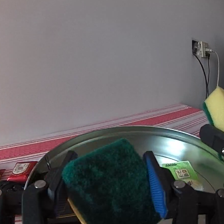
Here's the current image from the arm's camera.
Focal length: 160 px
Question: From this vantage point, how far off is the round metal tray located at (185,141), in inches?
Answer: 10.1 inches

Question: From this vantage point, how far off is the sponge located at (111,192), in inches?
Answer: 3.3 inches

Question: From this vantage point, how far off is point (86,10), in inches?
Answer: 15.1 inches

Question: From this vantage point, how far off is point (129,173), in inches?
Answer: 3.7 inches

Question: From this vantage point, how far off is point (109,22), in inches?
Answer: 17.0 inches

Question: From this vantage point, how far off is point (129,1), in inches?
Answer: 17.4 inches

